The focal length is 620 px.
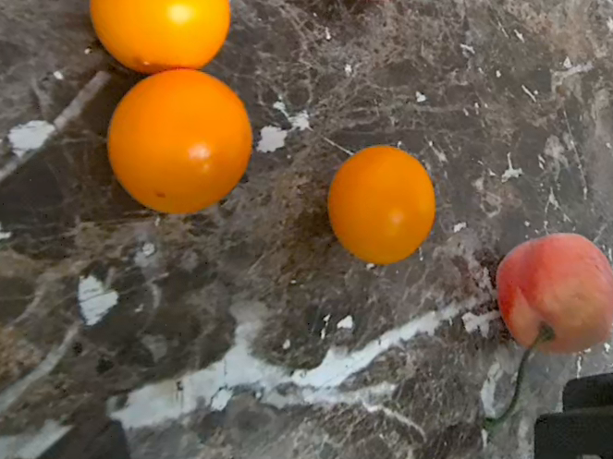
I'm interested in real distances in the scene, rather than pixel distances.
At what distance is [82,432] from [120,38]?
9.0 cm

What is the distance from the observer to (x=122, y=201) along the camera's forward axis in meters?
0.172

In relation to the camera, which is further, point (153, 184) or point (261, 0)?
point (261, 0)

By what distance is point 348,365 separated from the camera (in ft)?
0.656

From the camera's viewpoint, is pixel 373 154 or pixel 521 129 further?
pixel 521 129

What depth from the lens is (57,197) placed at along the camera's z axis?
0.164m

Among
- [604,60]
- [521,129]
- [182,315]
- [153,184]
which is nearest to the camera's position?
[153,184]

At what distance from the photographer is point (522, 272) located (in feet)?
0.710

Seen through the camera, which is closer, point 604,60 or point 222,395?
point 222,395

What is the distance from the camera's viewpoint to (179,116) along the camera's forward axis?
0.151m

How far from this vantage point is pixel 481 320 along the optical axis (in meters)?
0.232

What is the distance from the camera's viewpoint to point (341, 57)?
21.6 cm

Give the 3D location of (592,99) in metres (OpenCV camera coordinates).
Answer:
(0.148, -0.062, 0.298)

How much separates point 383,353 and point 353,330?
0.51 inches

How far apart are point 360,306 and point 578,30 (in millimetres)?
200

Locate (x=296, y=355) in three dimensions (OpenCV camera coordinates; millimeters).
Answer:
(-1, 32, 191)

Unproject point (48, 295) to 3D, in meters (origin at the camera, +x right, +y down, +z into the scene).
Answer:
(-0.057, 0.012, 0.161)

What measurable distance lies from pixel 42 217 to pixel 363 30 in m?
0.120

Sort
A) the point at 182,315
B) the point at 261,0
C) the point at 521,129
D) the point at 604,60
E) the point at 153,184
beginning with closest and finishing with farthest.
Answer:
1. the point at 153,184
2. the point at 182,315
3. the point at 261,0
4. the point at 521,129
5. the point at 604,60

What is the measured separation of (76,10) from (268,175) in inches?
2.63

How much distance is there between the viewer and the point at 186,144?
15.0 cm

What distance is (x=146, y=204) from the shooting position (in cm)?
16.0

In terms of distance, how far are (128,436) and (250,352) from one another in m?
0.034
